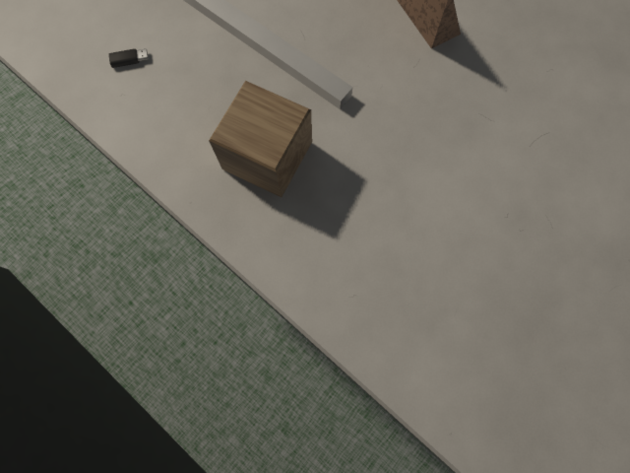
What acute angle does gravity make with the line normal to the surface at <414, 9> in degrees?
Around 90 degrees
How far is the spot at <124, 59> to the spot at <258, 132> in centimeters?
Around 12.9 cm
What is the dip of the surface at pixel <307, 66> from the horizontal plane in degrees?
Around 0 degrees
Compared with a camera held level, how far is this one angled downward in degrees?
Around 74 degrees
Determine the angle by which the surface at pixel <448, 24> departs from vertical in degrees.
Around 0 degrees
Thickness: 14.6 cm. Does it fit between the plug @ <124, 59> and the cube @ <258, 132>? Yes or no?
No
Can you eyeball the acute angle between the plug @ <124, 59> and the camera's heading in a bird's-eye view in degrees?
Around 80 degrees
